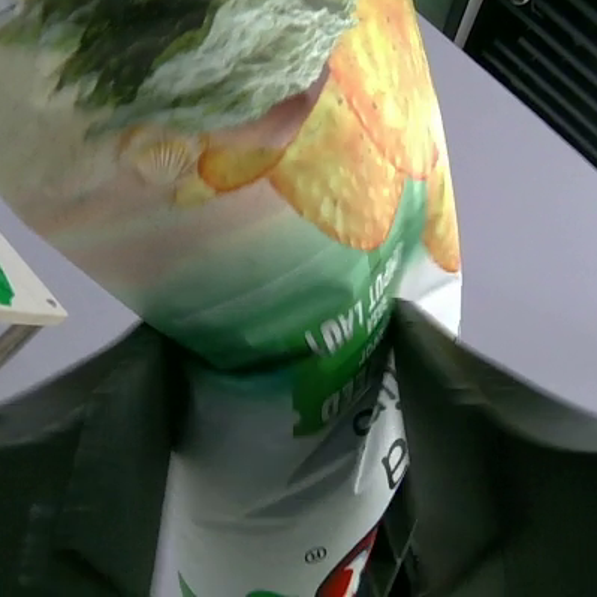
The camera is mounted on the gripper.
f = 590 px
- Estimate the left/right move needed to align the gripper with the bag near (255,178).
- Roughly 0.006 m left for the bag near (255,178).
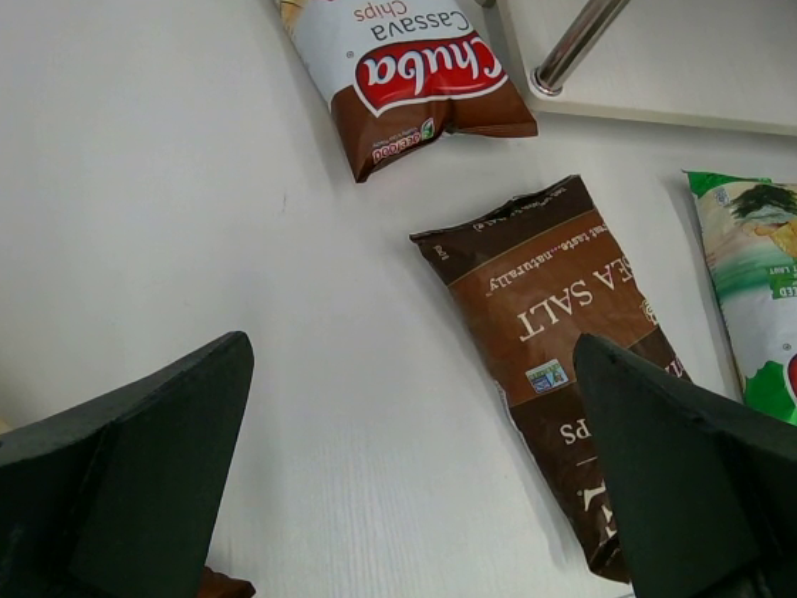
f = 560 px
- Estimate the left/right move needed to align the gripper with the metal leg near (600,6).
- Roughly 0.124 m right for the metal leg near (600,6).
